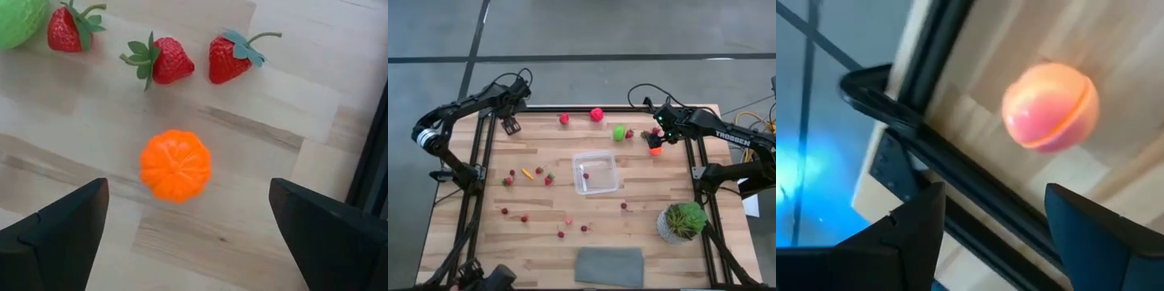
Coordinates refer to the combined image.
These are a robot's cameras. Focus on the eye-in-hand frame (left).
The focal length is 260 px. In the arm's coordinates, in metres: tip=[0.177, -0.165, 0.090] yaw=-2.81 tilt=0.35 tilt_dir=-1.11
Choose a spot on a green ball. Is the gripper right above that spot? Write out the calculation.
Green ball: pixel (2, 20)
Spot straight below the gripper: (192, 172)
Offset right in the picture ≈ -0.125 m
Offset up in the picture ≈ 0.099 m
Picture right, in the arm's axes = (cos(yaw), sin(yaw)) = (cos(-2.81), sin(-2.81)) = (-0.946, -0.326)
Picture up, in the arm's axes = (-sin(yaw), cos(yaw)) = (0.326, -0.946)
Move = offset right · picture right + offset up · picture up = -0.125 · (-0.946, -0.326) + 0.099 · (0.326, -0.946) = (0.151, -0.053) m
Target = tip + move = (0.177, -0.165) + (0.151, -0.053) = (0.328, -0.218) m
Distance to move = √(0.151² + (-0.053)²) = 0.160 m
Lined up (within 0.02 m)? 0.160 ≥ 0.02, so no
